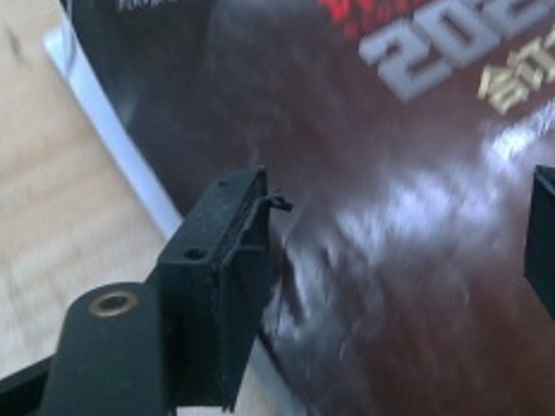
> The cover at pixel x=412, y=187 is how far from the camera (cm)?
11.7 cm
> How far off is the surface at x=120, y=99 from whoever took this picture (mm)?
143 mm
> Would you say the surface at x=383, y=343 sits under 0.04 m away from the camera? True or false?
False
